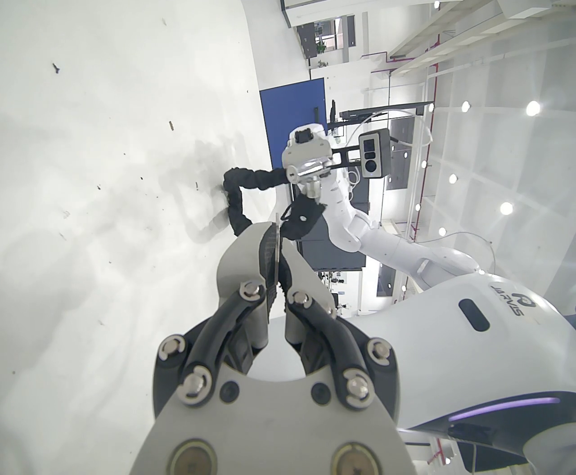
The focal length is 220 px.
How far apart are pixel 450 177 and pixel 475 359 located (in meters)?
7.74

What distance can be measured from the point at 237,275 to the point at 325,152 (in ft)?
0.71

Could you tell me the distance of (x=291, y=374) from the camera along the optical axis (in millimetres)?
397

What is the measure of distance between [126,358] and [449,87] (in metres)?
8.65

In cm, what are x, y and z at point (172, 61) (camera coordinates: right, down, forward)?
(-13.6, -23.5, 26.8)

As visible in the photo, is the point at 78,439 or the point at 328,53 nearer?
the point at 78,439

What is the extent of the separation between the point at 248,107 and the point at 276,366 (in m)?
0.62

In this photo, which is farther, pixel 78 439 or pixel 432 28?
pixel 432 28

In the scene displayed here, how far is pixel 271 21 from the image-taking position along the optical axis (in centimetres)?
351.1

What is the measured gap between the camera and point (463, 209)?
5712mm

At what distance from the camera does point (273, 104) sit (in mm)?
1117

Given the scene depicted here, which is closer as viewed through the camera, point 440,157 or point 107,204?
point 107,204

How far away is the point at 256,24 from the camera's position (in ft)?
9.17

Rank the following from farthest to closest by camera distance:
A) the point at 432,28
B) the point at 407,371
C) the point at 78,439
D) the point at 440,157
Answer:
the point at 440,157 → the point at 432,28 → the point at 407,371 → the point at 78,439

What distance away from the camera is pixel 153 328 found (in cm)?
21.5

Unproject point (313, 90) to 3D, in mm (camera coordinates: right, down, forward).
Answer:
(191, -754, 1054)

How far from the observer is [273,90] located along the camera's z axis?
109.7 cm

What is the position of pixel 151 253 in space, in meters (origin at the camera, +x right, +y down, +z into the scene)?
(-0.129, 0.013, 0.221)

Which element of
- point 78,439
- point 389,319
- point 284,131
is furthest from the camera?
point 284,131

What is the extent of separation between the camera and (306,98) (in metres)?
1.07

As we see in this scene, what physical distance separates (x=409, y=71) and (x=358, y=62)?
5.764ft

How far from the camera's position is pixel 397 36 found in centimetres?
567.1

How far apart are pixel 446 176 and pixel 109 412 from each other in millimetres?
8269
